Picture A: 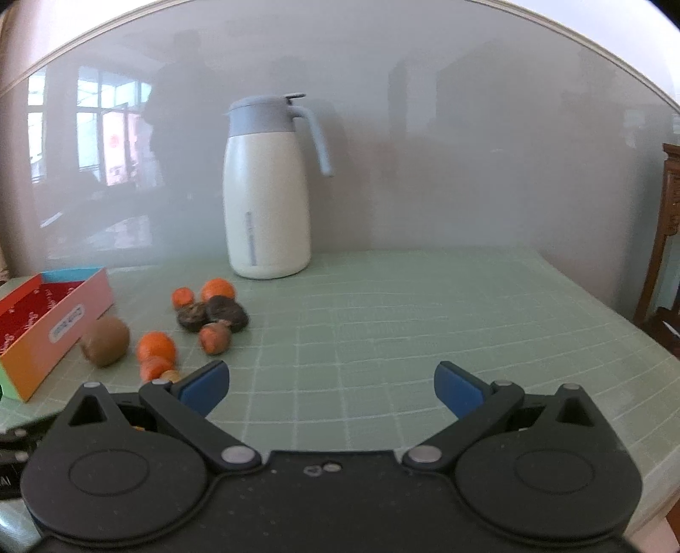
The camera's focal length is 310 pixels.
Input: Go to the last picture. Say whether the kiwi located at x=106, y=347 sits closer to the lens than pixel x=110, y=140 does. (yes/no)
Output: Yes
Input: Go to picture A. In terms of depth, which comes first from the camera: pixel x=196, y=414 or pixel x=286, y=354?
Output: Pixel x=196, y=414
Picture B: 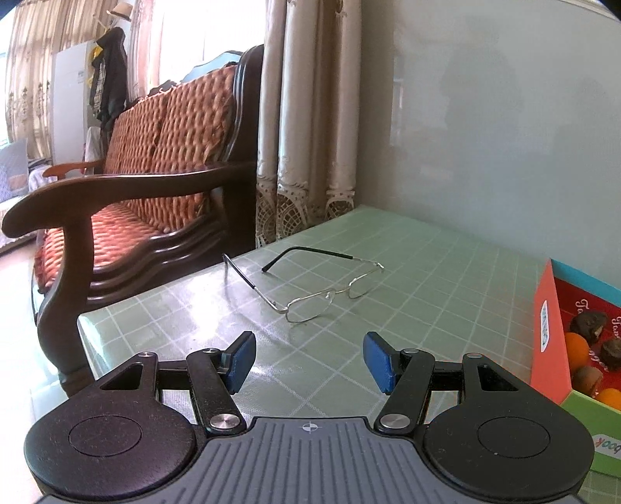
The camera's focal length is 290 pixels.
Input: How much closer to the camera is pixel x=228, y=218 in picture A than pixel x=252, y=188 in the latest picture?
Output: 20.9 cm
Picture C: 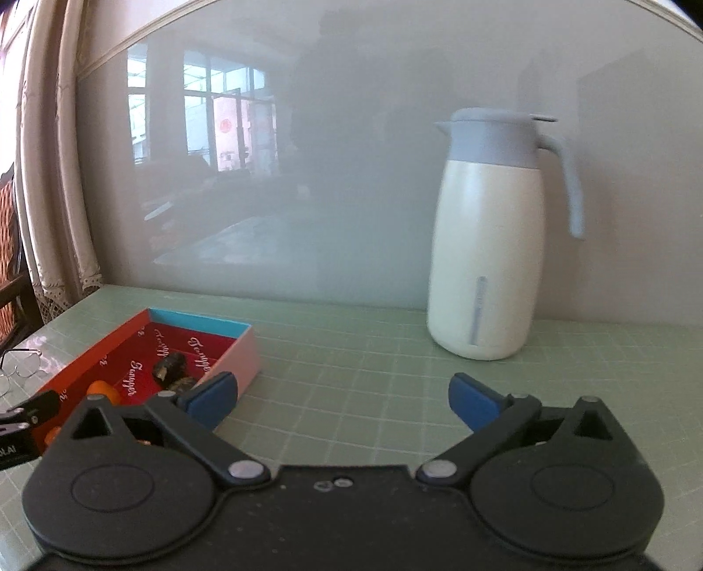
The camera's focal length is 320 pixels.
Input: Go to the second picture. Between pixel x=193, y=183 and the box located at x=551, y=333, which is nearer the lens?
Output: The box located at x=551, y=333
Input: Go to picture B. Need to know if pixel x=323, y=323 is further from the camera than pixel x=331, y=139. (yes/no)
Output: No
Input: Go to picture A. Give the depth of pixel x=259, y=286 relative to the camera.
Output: Approximately 43.4 cm
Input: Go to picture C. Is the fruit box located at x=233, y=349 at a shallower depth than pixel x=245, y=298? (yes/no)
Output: Yes
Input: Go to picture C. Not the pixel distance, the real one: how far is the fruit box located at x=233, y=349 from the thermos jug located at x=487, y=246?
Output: Approximately 25.7 cm
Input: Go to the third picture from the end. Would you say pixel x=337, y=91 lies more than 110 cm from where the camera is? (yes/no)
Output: No
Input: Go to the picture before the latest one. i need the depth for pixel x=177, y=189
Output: Approximately 52.1 cm
